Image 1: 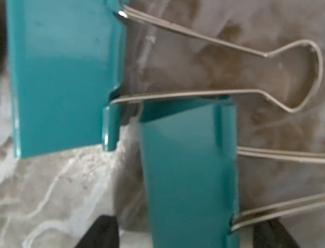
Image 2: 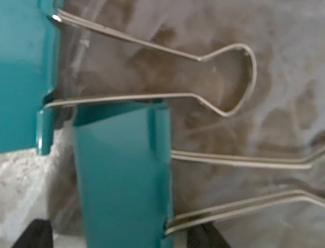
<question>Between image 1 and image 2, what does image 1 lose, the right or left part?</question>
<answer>right</answer>
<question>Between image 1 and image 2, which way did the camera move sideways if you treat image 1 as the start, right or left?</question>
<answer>right</answer>
